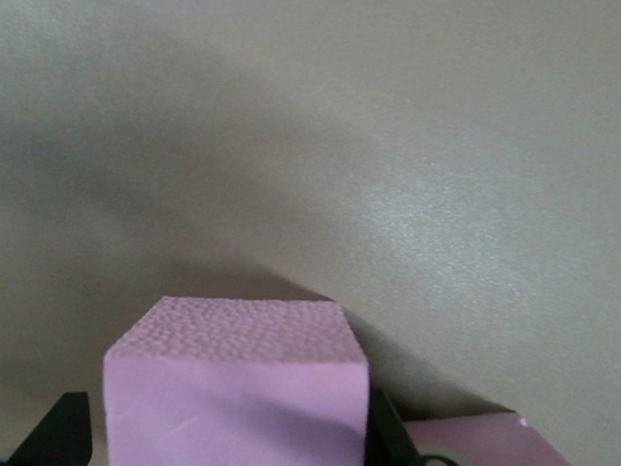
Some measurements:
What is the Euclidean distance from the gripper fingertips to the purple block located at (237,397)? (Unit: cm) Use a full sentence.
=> The purple block located at (237,397) is located 6.9 centimeters from the end effector's fingertips.
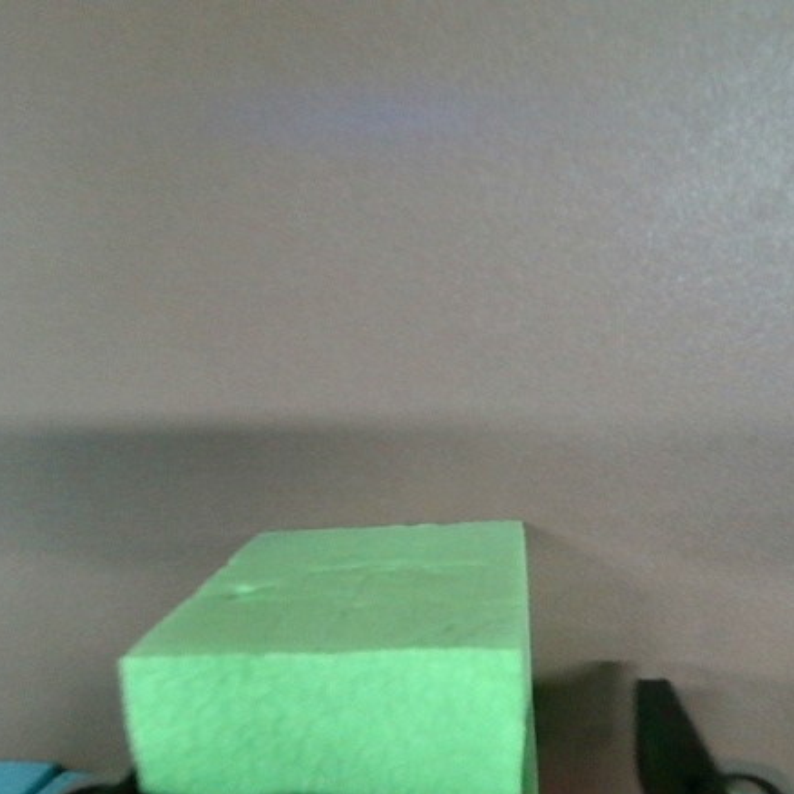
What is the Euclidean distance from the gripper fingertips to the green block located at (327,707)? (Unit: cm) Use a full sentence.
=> The green block located at (327,707) is located 6.5 centimeters from the end effector's fingertips.
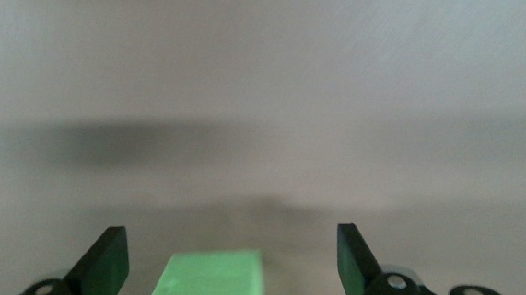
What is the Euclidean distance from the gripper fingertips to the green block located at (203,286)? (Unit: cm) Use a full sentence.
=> The green block located at (203,286) is located 6.2 centimeters from the end effector's fingertips.
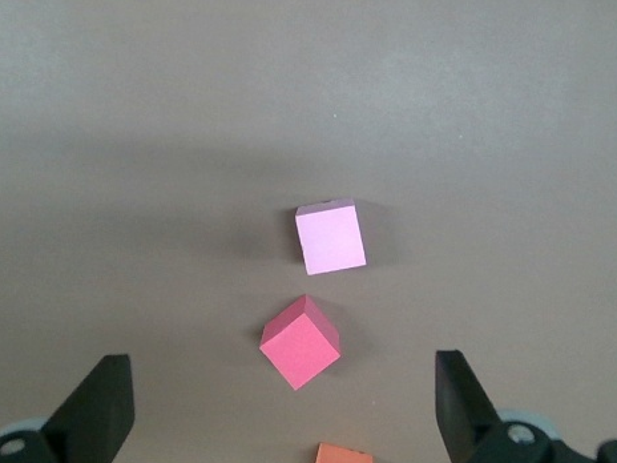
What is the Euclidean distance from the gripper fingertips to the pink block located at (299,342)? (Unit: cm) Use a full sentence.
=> The pink block located at (299,342) is located 36.8 centimeters from the end effector's fingertips.
